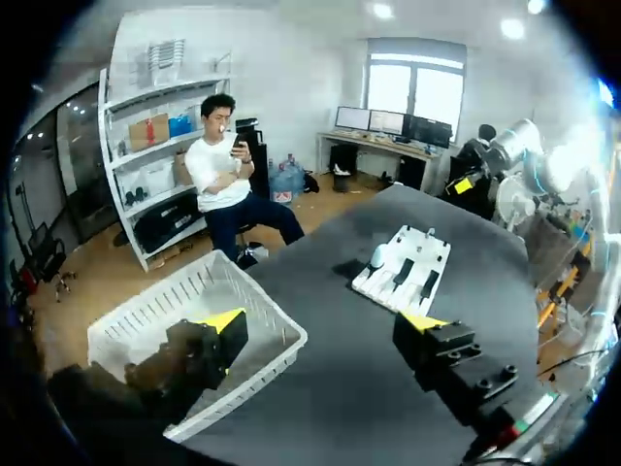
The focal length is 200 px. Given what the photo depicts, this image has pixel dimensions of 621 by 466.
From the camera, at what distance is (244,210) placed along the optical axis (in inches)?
49.88

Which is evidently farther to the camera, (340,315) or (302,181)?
(302,181)

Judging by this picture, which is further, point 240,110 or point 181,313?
point 240,110

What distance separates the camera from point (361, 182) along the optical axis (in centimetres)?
301.4

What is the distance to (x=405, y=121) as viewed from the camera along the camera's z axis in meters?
2.262

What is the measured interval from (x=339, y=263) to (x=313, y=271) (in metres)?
0.060

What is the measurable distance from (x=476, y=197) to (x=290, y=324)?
2014 mm

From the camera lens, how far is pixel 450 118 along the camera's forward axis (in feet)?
6.916

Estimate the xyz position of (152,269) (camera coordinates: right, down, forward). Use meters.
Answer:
(-1.502, 0.288, 1.370)

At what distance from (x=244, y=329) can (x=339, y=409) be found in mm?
213

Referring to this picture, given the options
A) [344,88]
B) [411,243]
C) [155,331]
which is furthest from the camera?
[344,88]

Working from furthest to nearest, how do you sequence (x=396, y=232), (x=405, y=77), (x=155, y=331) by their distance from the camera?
(x=405, y=77)
(x=396, y=232)
(x=155, y=331)

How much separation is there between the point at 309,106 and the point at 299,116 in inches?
9.40

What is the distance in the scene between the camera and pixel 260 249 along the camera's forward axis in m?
1.690

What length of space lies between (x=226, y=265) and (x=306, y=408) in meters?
0.265

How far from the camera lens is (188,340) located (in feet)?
0.200

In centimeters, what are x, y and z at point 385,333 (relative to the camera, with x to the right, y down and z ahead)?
(11.0, 16.0, 30.1)

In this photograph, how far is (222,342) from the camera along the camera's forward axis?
0.251ft

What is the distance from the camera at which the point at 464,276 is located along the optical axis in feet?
1.316

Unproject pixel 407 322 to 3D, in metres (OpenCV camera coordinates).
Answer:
(0.041, 0.040, 0.083)

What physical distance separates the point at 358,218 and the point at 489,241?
1.594 feet

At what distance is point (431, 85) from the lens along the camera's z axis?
204.7cm

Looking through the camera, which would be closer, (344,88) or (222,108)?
(222,108)
